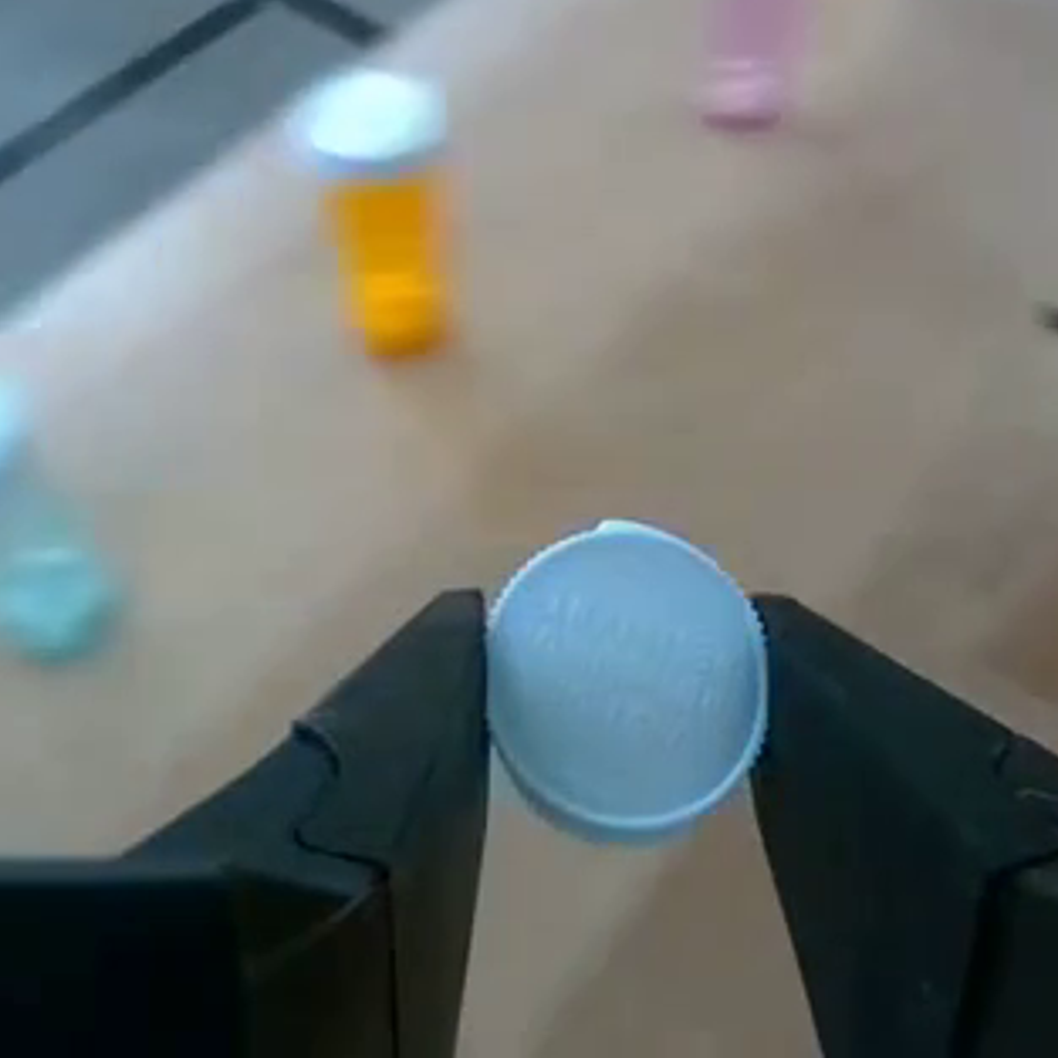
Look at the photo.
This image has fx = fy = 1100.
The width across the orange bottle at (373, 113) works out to 0.022 meters.
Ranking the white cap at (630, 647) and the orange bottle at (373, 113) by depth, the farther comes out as the orange bottle.
